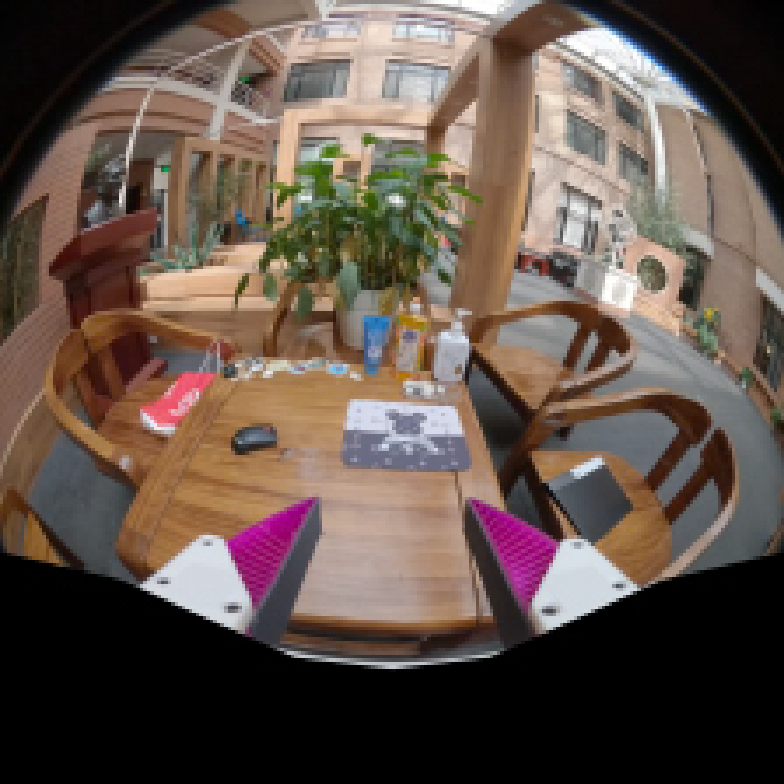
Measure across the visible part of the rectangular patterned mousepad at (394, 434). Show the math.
Physical size ~ 25.1 cm
Endpoints: (345, 432), (464, 439)
Size in pixels = sqrt((464 - 345)**2 + (439 - 432)**2) = 119 px
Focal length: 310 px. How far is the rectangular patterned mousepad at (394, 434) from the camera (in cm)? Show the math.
Depth = focal length * physical size / size in pixels = 310 * 25.1 / 119 = 65.4 cm
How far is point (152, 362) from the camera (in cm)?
152.8
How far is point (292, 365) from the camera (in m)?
0.823
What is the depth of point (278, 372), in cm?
78.3
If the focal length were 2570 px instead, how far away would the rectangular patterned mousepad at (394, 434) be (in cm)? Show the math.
Depth = focal length * physical size / size in pixels = 2570 * 25.1 / 119 = 542.1 cm
